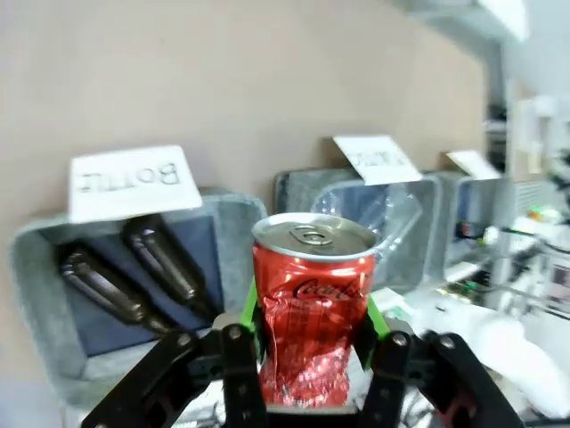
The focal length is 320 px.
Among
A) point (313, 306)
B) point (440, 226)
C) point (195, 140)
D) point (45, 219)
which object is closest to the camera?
point (313, 306)

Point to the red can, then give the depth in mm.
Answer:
(309, 302), 117 mm

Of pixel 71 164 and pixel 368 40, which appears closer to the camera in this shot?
pixel 71 164

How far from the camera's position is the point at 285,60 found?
0.36 meters

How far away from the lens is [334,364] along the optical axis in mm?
124

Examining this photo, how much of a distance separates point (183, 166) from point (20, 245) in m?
0.18

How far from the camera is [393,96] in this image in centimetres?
49.1

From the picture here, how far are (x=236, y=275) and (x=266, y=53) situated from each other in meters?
0.27

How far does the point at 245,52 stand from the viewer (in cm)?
33.3

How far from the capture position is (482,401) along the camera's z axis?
0.07 meters

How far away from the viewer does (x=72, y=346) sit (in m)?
0.30

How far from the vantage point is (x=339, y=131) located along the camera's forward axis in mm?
436

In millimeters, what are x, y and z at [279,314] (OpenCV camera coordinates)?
(-5, 32, 120)

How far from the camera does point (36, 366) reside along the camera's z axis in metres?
0.28

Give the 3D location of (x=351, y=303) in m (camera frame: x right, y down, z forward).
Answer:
(0.023, 0.028, 0.119)

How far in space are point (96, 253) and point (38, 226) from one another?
0.08m

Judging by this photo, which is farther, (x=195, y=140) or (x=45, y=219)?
(x=195, y=140)

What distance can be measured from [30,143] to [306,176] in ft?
1.02
